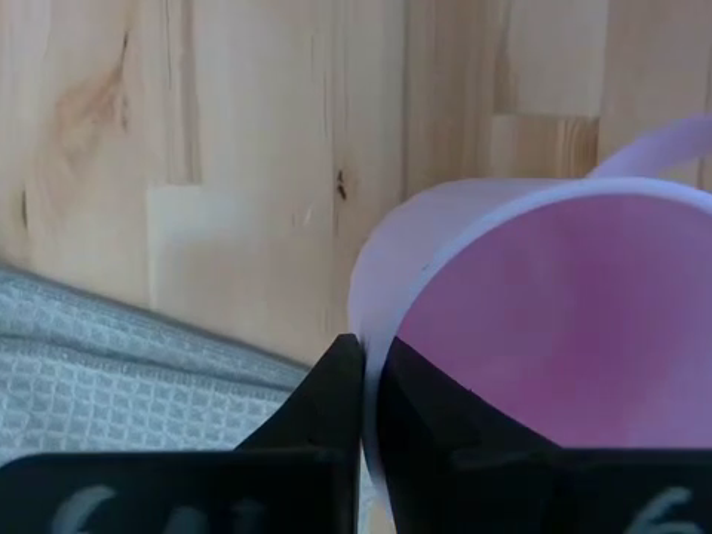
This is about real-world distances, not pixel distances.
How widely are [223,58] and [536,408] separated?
0.518 feet

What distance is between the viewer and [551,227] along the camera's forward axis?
0.142 meters

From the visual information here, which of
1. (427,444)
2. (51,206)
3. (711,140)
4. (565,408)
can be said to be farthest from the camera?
(711,140)

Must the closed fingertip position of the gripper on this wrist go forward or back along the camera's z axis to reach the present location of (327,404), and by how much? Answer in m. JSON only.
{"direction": "back", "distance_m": 0.040}

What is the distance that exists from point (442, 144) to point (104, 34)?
0.130m

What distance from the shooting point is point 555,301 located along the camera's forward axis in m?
0.151

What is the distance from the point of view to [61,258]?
0.561 ft

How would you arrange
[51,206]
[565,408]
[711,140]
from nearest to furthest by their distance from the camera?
[565,408] → [51,206] → [711,140]

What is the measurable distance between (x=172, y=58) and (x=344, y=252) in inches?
3.74

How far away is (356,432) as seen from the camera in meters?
0.065

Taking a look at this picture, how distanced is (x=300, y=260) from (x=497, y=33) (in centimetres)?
11.4

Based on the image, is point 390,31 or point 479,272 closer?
point 479,272

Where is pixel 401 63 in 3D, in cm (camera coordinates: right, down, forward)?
(1.7, -7.6, 18.2)

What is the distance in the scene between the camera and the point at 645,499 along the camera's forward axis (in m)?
0.037

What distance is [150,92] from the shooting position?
0.169m

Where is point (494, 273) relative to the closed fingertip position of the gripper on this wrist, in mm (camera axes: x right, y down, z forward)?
(41, -18, 43)

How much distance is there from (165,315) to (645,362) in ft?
0.516

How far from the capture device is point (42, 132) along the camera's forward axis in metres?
0.165

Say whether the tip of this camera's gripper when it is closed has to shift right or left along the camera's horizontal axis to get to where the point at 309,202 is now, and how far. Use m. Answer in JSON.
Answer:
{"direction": "left", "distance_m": 0.020}

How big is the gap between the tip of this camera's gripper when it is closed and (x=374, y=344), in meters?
0.022

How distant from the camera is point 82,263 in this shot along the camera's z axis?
0.566ft

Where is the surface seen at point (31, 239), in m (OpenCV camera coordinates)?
(-0.120, -0.010, 0.169)

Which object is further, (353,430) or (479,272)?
(479,272)

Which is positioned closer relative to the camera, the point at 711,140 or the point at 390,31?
the point at 390,31

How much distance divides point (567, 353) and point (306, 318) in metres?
0.092

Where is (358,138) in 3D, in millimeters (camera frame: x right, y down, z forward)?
(0, -48, 183)

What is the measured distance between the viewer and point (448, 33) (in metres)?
0.183
